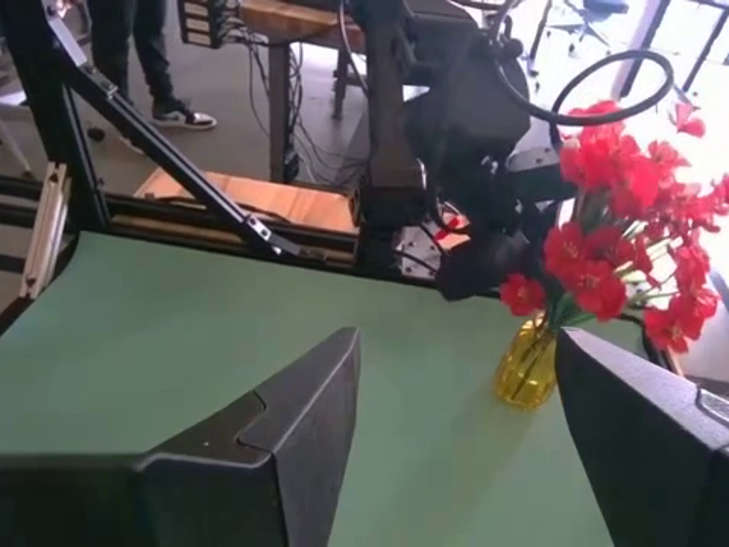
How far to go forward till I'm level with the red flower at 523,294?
28.8 cm
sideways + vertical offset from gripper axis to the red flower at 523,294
Right 7.3 cm / down 11.1 cm
